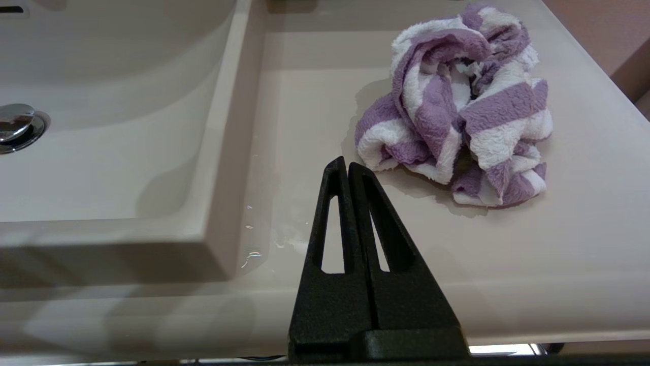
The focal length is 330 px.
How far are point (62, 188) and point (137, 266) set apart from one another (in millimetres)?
194

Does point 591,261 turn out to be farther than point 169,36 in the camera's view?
No

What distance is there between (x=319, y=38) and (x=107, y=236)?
302mm

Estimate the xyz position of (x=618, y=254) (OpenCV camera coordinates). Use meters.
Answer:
(0.197, 0.047, 0.219)

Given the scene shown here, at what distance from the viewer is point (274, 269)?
0.737ft

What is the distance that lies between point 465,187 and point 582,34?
50.4cm

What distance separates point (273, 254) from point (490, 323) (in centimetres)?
14.6

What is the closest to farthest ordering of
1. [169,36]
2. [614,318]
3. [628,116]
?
[614,318] → [628,116] → [169,36]

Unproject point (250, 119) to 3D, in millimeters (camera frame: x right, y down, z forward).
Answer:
(-69, -59, 295)

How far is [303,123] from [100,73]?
0.981ft

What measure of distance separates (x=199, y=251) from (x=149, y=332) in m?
0.067

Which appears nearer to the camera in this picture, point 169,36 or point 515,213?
point 515,213

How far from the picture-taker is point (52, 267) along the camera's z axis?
195mm

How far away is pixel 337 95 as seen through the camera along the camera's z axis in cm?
32.3

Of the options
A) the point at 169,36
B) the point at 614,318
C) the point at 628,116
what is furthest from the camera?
the point at 169,36

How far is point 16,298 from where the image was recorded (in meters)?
0.213

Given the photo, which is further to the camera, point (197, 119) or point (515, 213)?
point (197, 119)

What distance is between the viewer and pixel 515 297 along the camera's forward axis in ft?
0.672

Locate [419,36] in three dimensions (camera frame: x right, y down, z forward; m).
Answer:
(0.064, -0.103, 0.228)

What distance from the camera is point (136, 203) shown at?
29.4 cm

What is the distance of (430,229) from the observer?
236mm

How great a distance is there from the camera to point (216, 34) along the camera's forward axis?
1.241 feet

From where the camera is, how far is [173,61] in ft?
1.306
